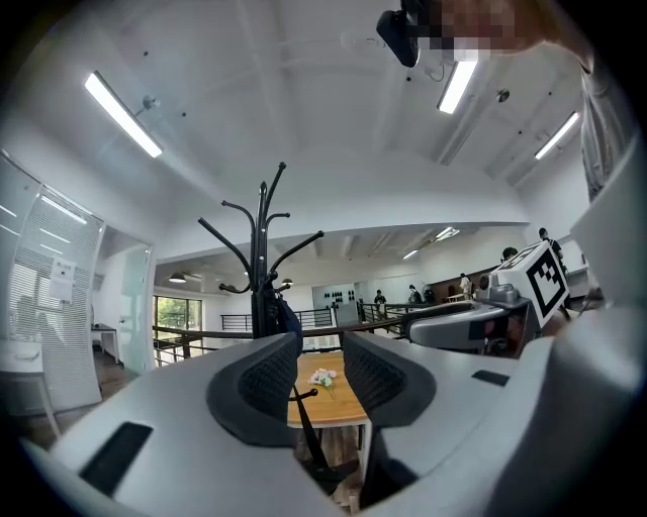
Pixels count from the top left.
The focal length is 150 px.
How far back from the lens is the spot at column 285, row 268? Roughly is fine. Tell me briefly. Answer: Roughly 6.2 m from the viewpoint.
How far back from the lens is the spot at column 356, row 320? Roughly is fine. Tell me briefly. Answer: Roughly 6.2 m from the viewpoint.
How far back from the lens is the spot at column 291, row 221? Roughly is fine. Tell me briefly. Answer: Roughly 2.0 m from the viewpoint.
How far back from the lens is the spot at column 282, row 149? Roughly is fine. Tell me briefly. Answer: Roughly 2.2 m from the viewpoint.
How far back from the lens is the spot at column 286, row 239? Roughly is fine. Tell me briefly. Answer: Roughly 2.0 m from the viewpoint.
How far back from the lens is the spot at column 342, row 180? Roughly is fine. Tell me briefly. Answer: Roughly 2.1 m from the viewpoint.
